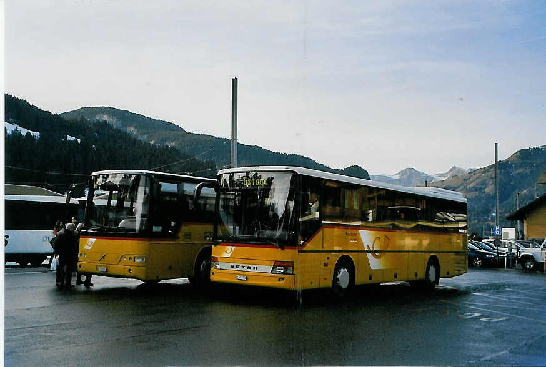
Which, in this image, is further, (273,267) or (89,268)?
(89,268)

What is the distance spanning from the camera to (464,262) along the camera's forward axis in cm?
2122

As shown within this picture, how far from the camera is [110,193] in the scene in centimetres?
1562

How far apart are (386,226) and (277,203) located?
443cm

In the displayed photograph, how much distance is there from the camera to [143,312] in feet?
38.6

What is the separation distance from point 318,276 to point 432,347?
5.01m

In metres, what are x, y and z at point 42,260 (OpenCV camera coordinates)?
(-10.62, 3.55, 28.69)

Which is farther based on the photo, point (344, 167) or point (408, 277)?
point (408, 277)

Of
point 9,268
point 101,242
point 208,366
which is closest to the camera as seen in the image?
point 208,366

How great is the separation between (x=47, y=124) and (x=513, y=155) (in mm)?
22965

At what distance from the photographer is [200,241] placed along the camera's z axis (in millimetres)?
16438

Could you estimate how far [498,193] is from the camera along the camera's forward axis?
33781 mm

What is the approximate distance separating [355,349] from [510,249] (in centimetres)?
2981

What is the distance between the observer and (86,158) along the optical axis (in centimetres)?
2650

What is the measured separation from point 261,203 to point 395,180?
4.85 metres

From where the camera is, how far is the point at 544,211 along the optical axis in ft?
157

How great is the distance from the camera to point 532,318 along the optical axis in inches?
488

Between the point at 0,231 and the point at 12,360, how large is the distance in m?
1.58

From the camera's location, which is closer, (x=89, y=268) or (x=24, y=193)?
(x=89, y=268)

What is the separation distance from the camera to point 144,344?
27.5 ft

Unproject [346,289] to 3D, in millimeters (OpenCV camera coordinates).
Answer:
(1705, 2459, 14484)

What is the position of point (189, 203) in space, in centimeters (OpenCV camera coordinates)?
(-216, 53, 1616)

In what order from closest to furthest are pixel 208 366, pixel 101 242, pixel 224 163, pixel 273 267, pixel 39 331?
pixel 208 366 → pixel 39 331 → pixel 273 267 → pixel 101 242 → pixel 224 163
